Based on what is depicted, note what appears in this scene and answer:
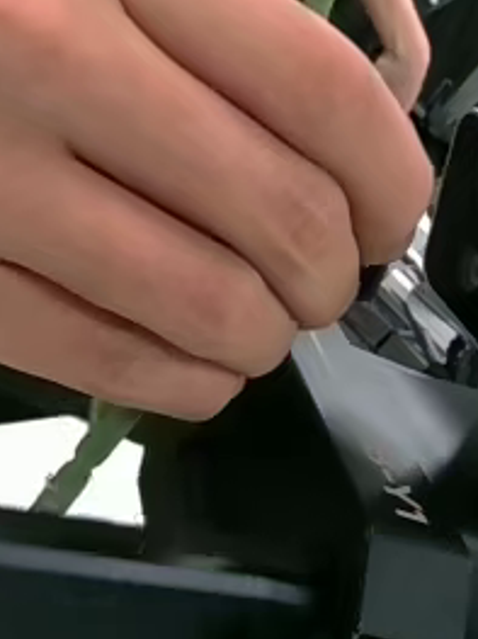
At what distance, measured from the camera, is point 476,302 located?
19.0cm

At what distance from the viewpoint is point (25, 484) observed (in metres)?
0.79

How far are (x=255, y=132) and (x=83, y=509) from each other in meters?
0.69

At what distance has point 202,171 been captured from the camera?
15.2cm

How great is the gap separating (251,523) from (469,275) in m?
0.07

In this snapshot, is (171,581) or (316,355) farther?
(316,355)

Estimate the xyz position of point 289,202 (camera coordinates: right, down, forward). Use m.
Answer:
(0.009, -0.020, 0.158)

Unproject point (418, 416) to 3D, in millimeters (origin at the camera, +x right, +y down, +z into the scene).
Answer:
(39, 21, 205)

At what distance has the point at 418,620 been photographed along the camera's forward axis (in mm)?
154

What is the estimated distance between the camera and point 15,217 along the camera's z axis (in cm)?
14.7

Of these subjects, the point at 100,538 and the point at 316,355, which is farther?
the point at 316,355

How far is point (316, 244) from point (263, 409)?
48 mm

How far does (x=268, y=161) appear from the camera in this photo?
15.6 centimetres

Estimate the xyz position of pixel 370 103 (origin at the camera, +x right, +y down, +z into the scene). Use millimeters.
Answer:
(22, -37, 159)

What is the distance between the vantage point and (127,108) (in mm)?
145

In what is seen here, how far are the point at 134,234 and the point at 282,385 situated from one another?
0.06m

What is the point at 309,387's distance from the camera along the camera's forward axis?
0.19 m

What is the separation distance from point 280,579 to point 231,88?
0.264 ft

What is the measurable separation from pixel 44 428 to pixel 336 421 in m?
0.72

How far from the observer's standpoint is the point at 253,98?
154 millimetres

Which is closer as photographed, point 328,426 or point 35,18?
point 35,18
